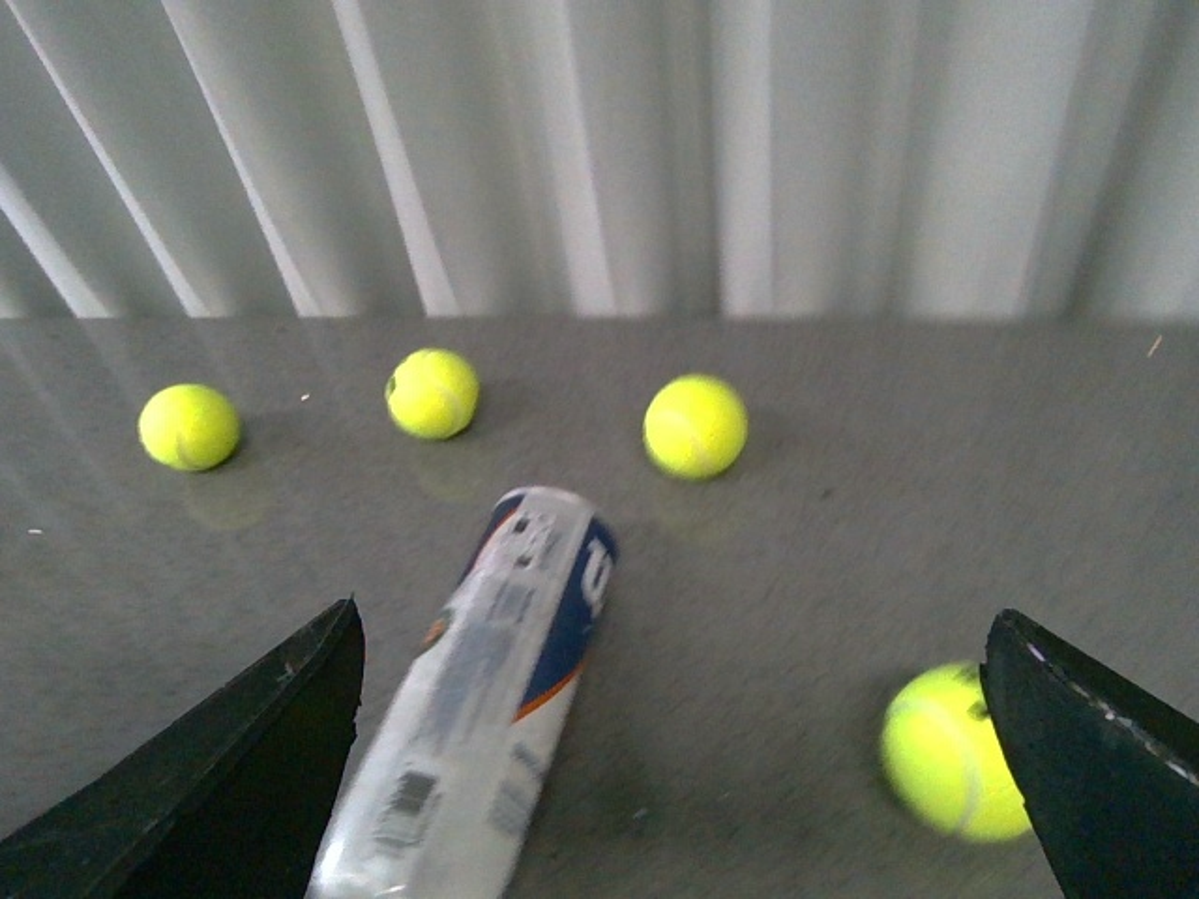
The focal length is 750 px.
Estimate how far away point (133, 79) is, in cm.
63.4
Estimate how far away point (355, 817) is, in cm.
26.6
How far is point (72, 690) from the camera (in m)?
0.433
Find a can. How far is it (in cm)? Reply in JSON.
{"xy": [435, 810], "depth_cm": 27.1}
